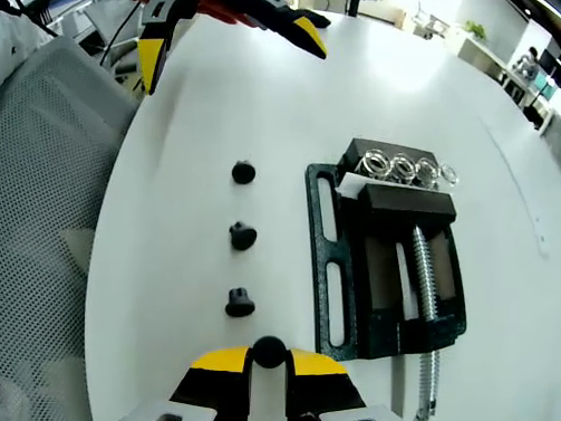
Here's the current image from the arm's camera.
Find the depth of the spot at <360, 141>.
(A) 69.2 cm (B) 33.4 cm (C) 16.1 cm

C

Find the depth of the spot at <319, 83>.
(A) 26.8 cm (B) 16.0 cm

A

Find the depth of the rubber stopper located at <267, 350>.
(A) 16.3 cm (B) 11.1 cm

B

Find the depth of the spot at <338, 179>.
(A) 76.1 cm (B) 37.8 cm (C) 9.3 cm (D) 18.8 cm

D

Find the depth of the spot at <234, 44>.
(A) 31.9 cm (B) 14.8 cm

A

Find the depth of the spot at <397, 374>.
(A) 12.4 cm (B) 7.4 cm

A

